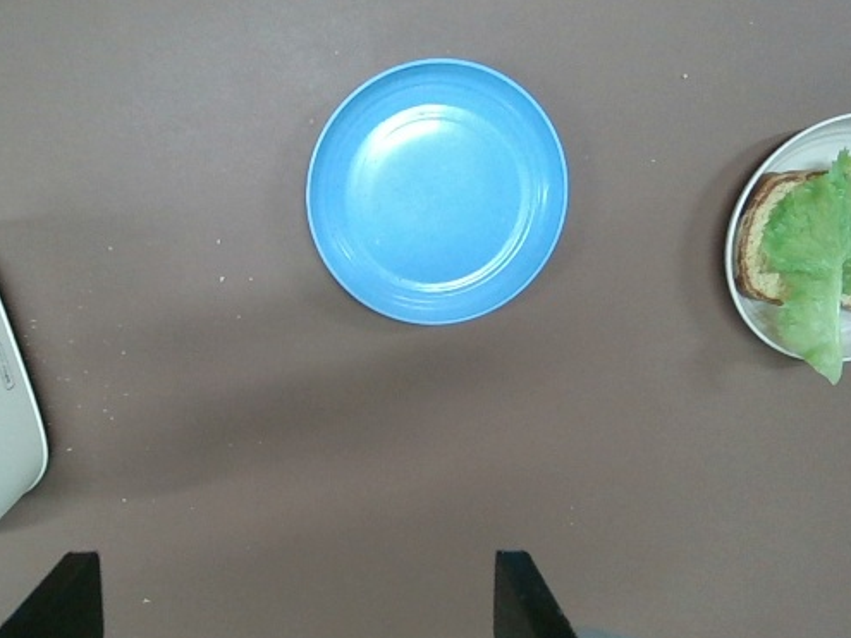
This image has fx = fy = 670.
Quick one: is the gripper right or left of the blue plate at pixel column 437, row 167 in the frame? Return JSON.
=> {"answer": "left"}
Would the fingertips stop short of being level with the blue plate at pixel column 437, row 167 if the gripper moved 20 inches the way it points? Return JSON.
=> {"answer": false}
Which vertical direction in the image takes the gripper toward the blue plate at pixel column 437, row 167, down or up? Return JSON.
=> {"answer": "up"}
